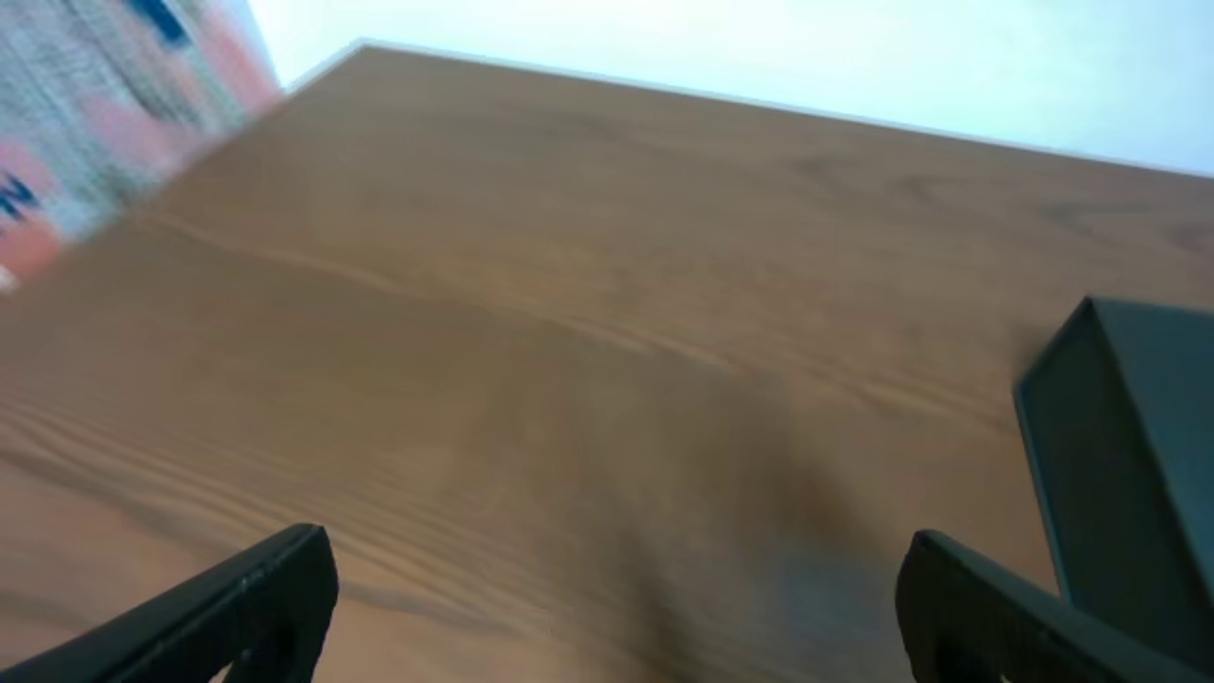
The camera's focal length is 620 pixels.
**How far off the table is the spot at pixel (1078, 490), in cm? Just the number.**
2.7

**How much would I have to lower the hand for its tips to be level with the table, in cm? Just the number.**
20.3

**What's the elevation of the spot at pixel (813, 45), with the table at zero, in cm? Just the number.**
5.6

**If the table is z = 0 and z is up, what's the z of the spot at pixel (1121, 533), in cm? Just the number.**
4.7

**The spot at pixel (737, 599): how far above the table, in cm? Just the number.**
0.0

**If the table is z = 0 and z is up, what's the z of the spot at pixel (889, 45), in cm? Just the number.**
6.4

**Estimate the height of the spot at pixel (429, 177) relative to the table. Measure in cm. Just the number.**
0.0

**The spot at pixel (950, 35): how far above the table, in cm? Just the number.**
7.9

